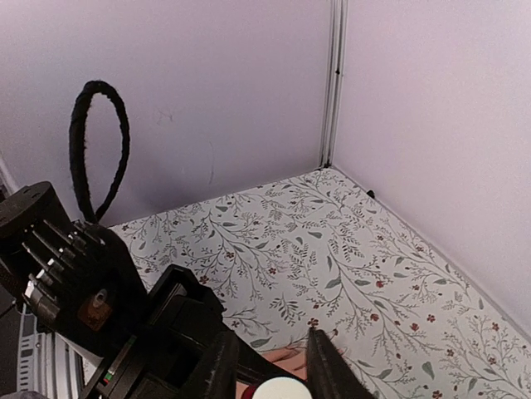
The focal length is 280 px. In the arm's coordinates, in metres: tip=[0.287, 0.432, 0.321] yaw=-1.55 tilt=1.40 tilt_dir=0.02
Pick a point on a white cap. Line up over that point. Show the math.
White cap: pixel (280, 386)
Going straight down, the gripper lands at: (269, 368)
Error right in the picture ≈ 0.001 m
Error up in the picture ≈ -0.025 m
Picture right, in the arm's axes = (cos(yaw), sin(yaw)) = (cos(-1.55), sin(-1.55)) = (0.021, -1.000)
Picture up, in the arm's axes = (-sin(yaw), cos(yaw)) = (1.000, 0.021)
Move = error right × picture right + error up × picture up = 0.001 × (0.021, -1.000) + (-0.025) × (1.000, 0.021) = (-0.025, -0.002) m
Target = tip + move = (0.287, 0.432) + (-0.025, -0.002) = (0.262, 0.430) m
Length of the move = √((-0.025)² + (-0.002)²) = 0.025 m
Already lined up (within 0.02 m)? 0.025 ≥ 0.02, so no
